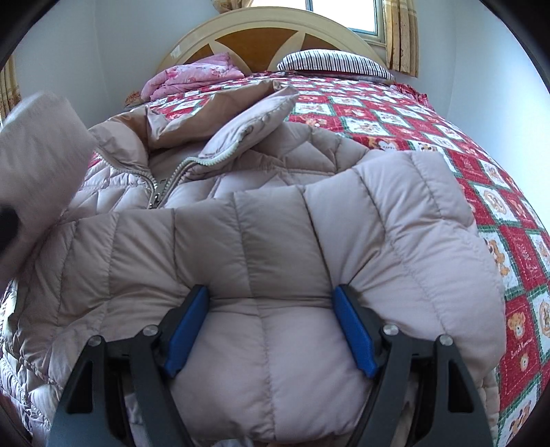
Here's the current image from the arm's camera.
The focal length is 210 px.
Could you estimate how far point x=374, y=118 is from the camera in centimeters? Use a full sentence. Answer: Point x=374, y=118 has a depth from the camera of 30.1 cm.
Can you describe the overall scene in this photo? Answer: A puffy, light-coloured jacket is spread out on a bed with a patterned cover, and a black gripper with blue pads reaches in from the bottom edge. Pillows and a curved wooden headboard are at the far end of the bed, with a window and curtains behind.
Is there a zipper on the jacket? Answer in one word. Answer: Yes
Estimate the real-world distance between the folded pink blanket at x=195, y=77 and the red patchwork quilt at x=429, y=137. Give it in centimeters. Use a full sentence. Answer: As the crow flies, the folded pink blanket at x=195, y=77 to the red patchwork quilt at x=429, y=137 is 97.0 cm.
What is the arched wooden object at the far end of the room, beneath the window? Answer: It is the headboard of the bed.
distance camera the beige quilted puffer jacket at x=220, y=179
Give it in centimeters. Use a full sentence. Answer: Relative to the camera, the beige quilted puffer jacket at x=220, y=179 sits at a depth of 15.0 cm.
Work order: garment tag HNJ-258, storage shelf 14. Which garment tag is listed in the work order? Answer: The garment tag listed is HNJ-258.
